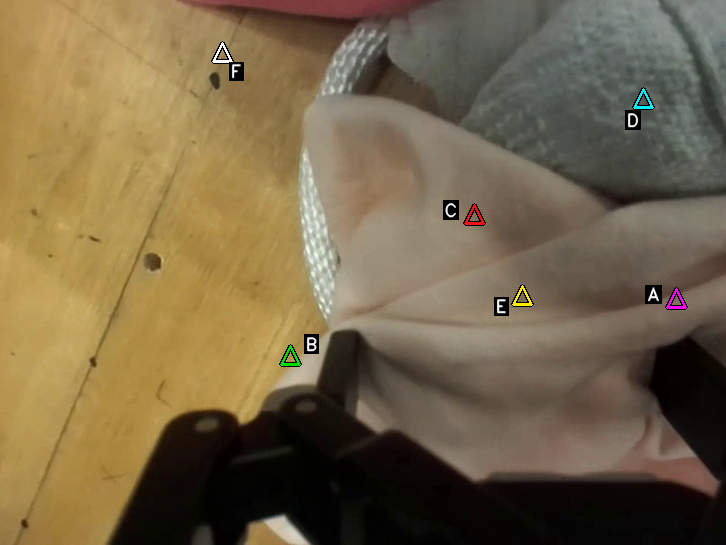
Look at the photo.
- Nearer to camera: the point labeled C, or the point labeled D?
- The point labeled D.
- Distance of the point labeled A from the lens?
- 0.132 m.
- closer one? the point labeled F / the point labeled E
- The point labeled E.
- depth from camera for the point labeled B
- 0.259 m.
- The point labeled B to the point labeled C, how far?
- 0.137 m.
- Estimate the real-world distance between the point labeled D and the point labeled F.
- 0.173 m.
